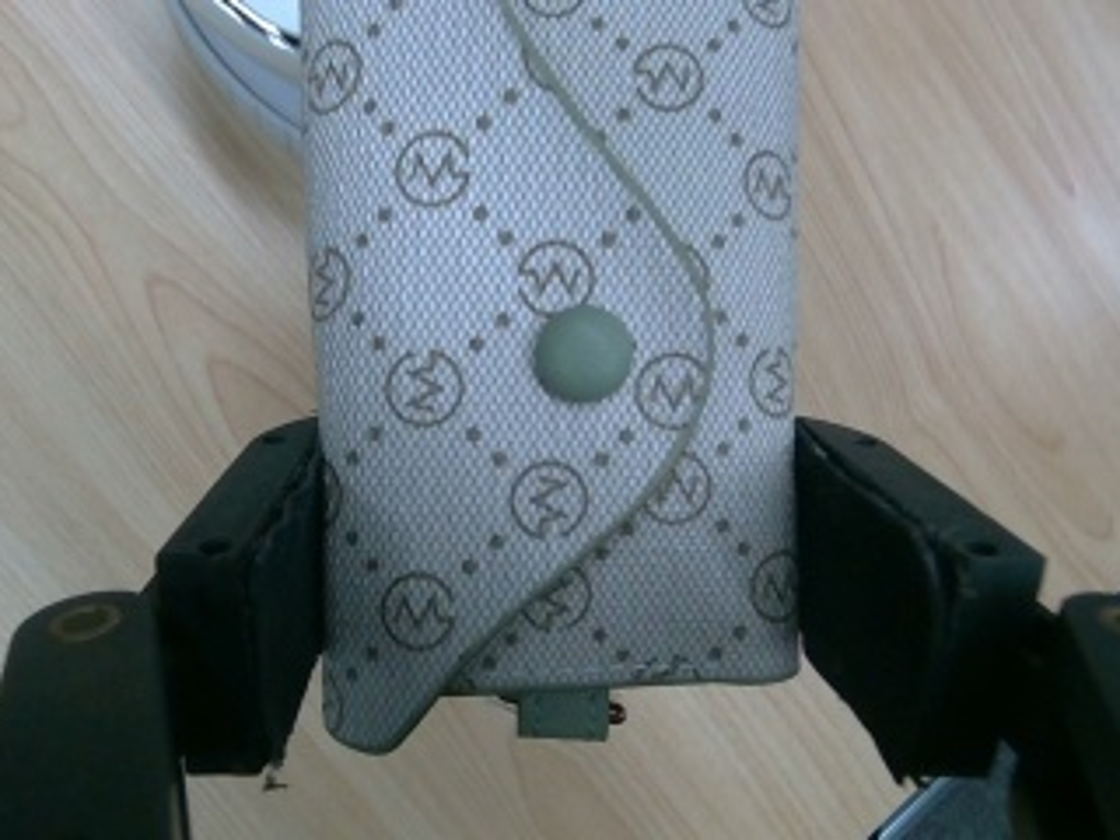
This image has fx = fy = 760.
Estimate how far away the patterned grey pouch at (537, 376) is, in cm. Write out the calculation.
Physical size ≈ 5.4 cm
Edges: (320, 376), (789, 376)
Size in the image = 789 - 320 = 469 px
Distance from the camera = focal length × physical size / size in the image = 760 × 5.4 / 469 = 8.8 cm
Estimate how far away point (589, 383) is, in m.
0.083
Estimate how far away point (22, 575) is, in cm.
20.9
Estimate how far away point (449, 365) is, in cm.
8.4
